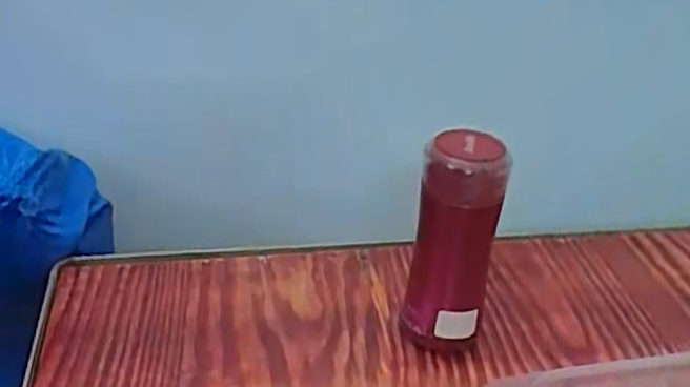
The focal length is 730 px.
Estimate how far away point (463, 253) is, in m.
0.58
